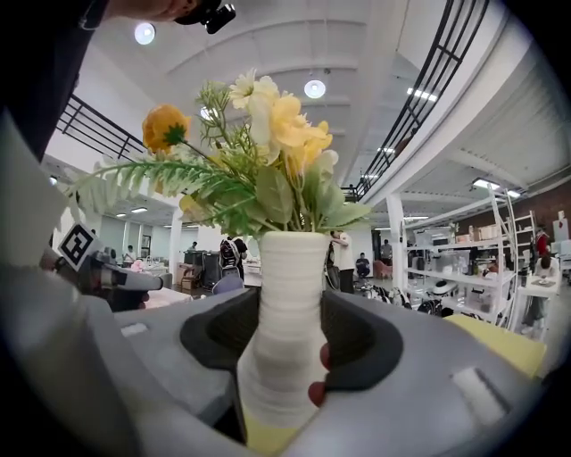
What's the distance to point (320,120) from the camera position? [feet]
Point (320,120) sits about 15.1 ft away.
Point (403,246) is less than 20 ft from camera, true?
Yes.
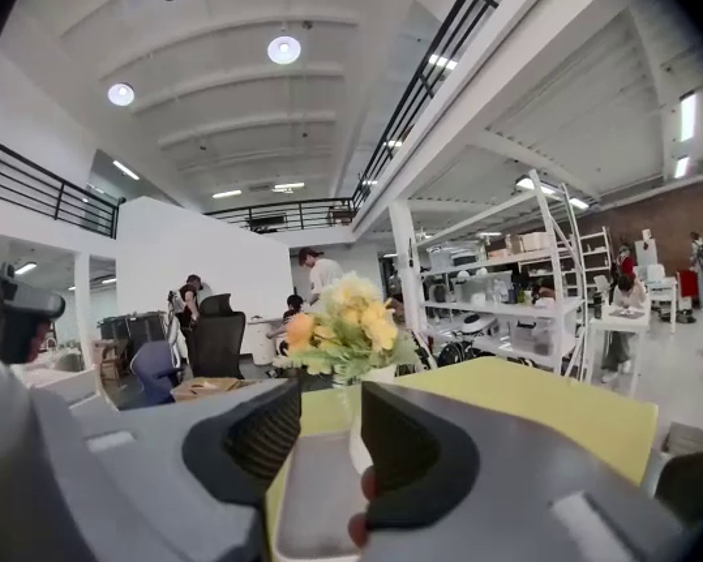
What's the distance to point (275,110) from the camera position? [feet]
Point (275,110) sits about 13.7 ft away.
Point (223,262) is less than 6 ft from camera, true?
No.
